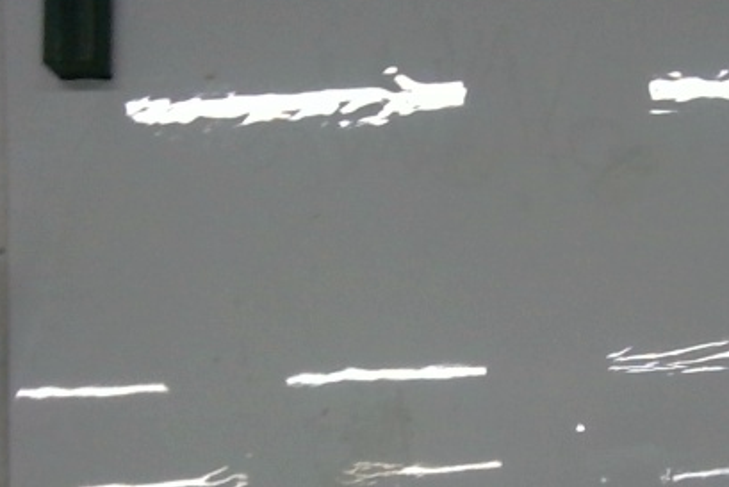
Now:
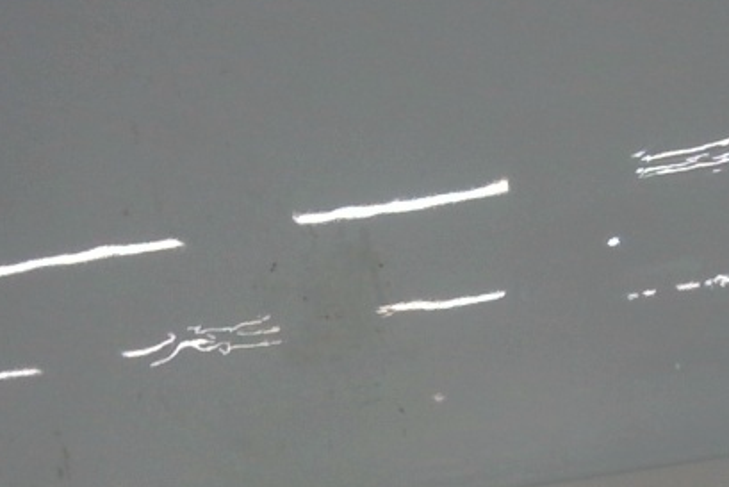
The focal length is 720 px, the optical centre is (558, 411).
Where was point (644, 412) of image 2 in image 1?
out of view
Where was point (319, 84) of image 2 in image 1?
[384, 285]
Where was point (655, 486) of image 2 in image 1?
out of view
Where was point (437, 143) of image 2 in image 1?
[465, 334]
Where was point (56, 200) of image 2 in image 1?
[165, 346]
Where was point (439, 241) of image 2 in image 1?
[457, 405]
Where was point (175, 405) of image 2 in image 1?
out of view
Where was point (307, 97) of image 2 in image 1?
[374, 292]
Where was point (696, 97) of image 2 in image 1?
[658, 321]
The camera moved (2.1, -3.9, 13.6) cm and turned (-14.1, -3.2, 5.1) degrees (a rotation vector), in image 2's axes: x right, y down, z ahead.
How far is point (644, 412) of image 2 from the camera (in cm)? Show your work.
In image 1: out of view, so can't triangulate
Estimated depth ~ 53.7 cm
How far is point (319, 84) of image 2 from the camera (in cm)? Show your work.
In image 1: (384, 285)
Lens distortion: small
Without the rotation = (384, 285) rotated by (14.1, 3.2, -5.1) degrees = (396, 109)
Parallax in x = 396 - 319 = 77 px
Pixels from centre = 396 - 558 = -162 px
Depth = (focal length * move right - pixels from centre * move ahead) / parallax = (720 * 2.1 - (-162) * 13.6) / 77 = (1512 - (-2203.2)) / 77 = 3715.2 / 77 = 48.2 cm
